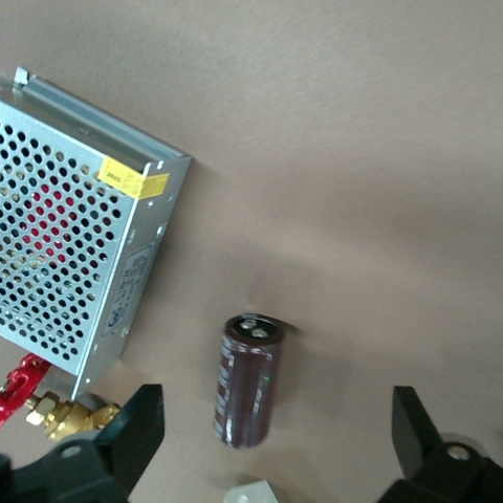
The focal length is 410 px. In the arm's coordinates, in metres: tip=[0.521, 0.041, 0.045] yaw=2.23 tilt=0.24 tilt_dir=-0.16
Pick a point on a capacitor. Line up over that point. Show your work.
Capacitor: pixel (252, 335)
Spot straight below the gripper: (300, 350)
Offset right in the image ≈ -0.020 m
Offset up in the image ≈ 0.015 m
Image right, in the arm's axes = (cos(yaw), sin(yaw)) = (cos(2.23), sin(2.23)) = (-0.612, 0.790)
Image up, in the arm's axes = (-sin(yaw), cos(yaw)) = (-0.790, -0.612)
Move = offset right · image right + offset up · image up = -0.020 · (-0.612, 0.790) + 0.015 · (-0.790, -0.612) = (0.000, -0.025) m
New position = tip + move = (0.521, 0.041) + (0.000, -0.025) = (0.521, 0.016) m
Distance to move = √(0.000² + (-0.025)²) = 0.025 m
Lined up before the move (within 0.02 m)? 0.025 ≥ 0.02, so no
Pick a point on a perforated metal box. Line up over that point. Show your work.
Perforated metal box: pixel (61, 240)
Spot straight below the gripper: (300, 350)
Offset right in the image ≈ -0.097 m
Offset up in the image ≈ 0.065 m
Image right, in the arm's axes = (cos(yaw), sin(yaw)) = (cos(2.23), sin(2.23)) = (-0.612, 0.790)
Image up, in the arm's axes = (-sin(yaw), cos(yaw)) = (-0.790, -0.612)
Move = offset right · image right + offset up · image up = -0.097 · (-0.612, 0.790) + 0.065 · (-0.790, -0.612) = (0.008, -0.116) m
New position = tip + move = (0.521, 0.041) + (0.008, -0.116) = (0.529, -0.075) m
Distance to move = √(0.008² + (-0.116)²) = 0.116 m
Lined up before the move (within 0.02 m)? 0.116 ≥ 0.02, so no
